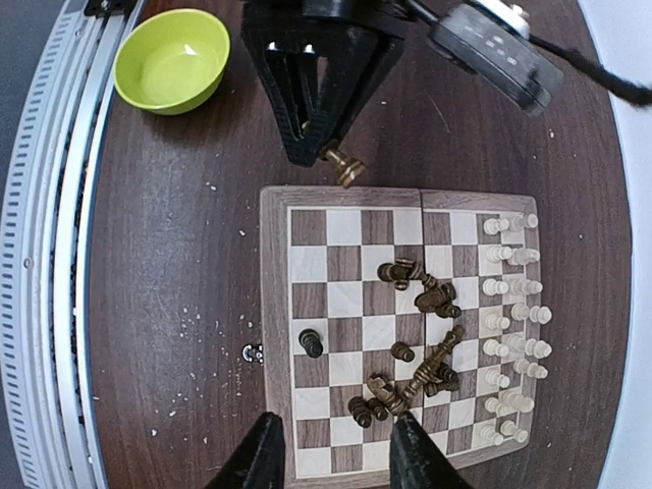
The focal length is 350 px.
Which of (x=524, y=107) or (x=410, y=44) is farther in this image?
(x=410, y=44)

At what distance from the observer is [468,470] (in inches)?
12.62

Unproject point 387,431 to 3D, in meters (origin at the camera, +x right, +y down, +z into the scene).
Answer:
(0.052, 0.176, 0.286)

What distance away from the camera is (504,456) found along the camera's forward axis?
0.33 m

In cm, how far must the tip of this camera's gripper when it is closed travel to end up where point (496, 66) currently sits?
13.2

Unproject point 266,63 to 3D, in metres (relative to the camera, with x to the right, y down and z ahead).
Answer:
(-0.031, -0.085, 0.149)

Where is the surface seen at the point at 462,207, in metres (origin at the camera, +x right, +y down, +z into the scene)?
(0.125, -0.033, 0.315)

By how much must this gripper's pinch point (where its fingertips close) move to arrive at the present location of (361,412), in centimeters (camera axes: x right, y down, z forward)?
(2.3, 8.4, 16.6)

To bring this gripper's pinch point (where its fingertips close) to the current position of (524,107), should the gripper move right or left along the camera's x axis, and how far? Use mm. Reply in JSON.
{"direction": "right", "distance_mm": 69}

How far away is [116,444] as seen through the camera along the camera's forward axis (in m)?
0.27

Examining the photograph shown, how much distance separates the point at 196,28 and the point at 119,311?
0.28 m

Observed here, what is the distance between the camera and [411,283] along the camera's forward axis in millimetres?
301

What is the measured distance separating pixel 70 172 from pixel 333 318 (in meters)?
0.30

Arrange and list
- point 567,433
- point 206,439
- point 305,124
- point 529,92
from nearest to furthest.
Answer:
point 529,92, point 305,124, point 206,439, point 567,433

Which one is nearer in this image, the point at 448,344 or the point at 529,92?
the point at 529,92

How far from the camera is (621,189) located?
39.6 centimetres

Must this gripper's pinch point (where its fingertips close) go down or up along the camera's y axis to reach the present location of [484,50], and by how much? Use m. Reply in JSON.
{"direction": "up", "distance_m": 0.124}

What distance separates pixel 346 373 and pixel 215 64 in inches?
12.37

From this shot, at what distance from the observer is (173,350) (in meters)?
0.29

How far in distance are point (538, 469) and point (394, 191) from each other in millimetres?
414

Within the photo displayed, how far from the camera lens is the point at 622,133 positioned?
0.41 meters

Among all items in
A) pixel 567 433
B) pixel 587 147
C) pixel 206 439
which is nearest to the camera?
pixel 206 439

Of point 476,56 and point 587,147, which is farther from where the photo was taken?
point 587,147

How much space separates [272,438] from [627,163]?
2.005ft

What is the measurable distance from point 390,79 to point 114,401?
0.44 metres

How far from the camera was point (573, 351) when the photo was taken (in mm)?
355

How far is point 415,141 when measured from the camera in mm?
341
